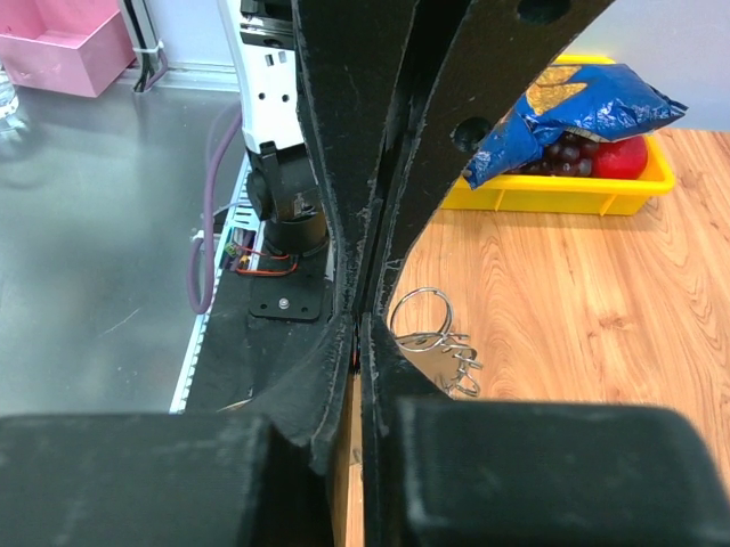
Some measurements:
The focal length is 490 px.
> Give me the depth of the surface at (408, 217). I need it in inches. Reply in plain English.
The image puts the surface at (408, 217) at a depth of 4.8 inches.
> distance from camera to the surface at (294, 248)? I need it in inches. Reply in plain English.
The distance from the camera to the surface at (294, 248) is 19.5 inches.
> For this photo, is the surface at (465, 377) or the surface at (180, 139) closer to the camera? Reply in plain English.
Looking at the surface at (465, 377) and the surface at (180, 139), the camera sits closer to the surface at (465, 377).
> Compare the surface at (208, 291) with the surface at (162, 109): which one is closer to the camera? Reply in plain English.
Of the surface at (208, 291) and the surface at (162, 109), the shallower in depth is the surface at (208, 291).
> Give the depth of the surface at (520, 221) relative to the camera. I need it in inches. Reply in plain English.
Seen from the camera, the surface at (520, 221) lies at a depth of 22.3 inches.
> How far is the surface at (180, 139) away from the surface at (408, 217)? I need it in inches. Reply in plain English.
The direct distance between the surface at (180, 139) and the surface at (408, 217) works out to 22.6 inches.
